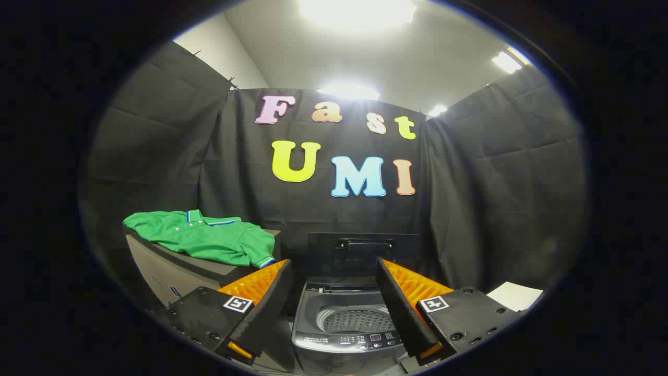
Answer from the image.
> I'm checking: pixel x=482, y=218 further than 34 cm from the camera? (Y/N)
Y
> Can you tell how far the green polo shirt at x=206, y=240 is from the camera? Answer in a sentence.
Its depth is about 23.9 cm.
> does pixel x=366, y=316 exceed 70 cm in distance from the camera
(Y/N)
N
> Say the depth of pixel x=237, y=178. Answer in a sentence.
I'd estimate 94.9 cm.
